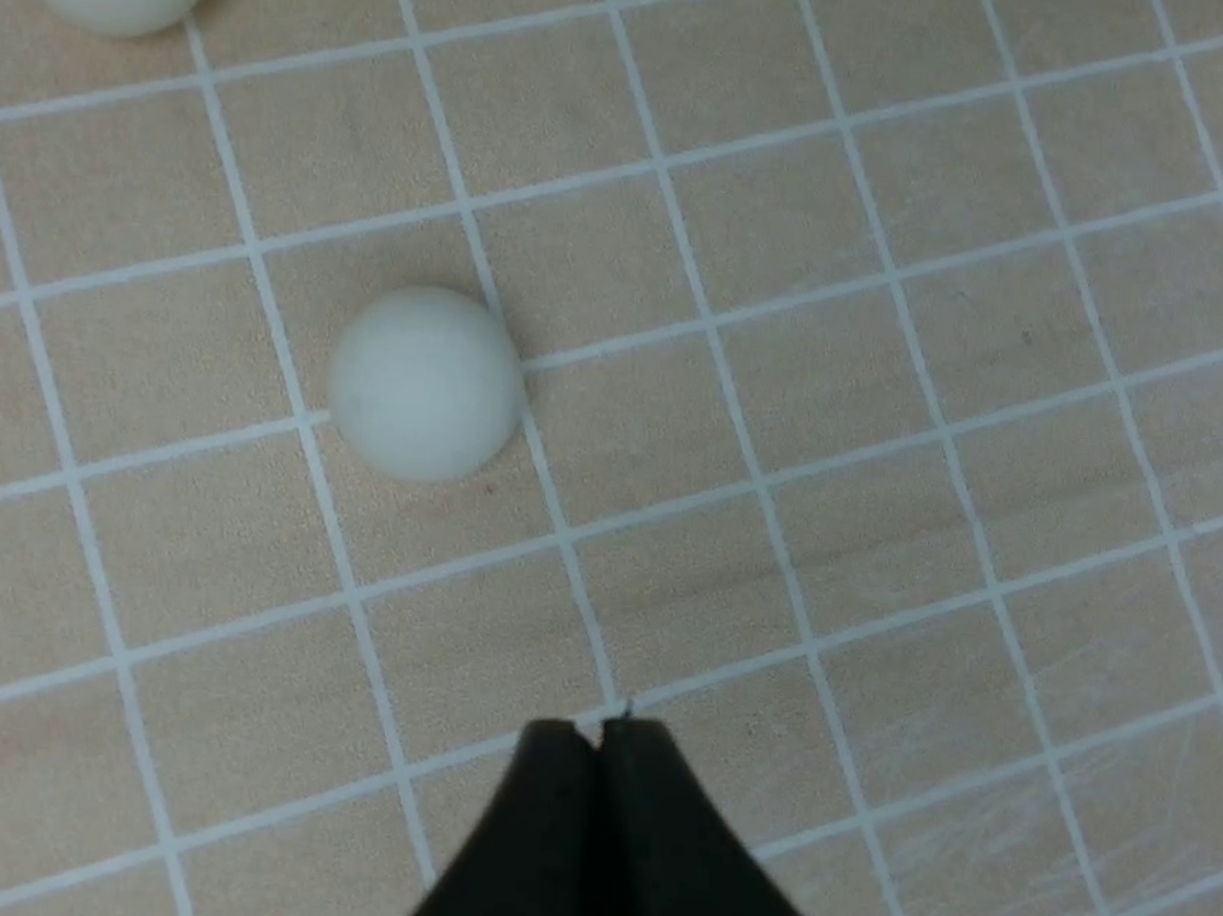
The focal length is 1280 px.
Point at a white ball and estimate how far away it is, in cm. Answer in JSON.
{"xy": [425, 377], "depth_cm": 24.9}
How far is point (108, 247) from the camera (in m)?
0.27
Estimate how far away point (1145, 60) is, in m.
0.33
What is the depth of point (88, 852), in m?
0.25
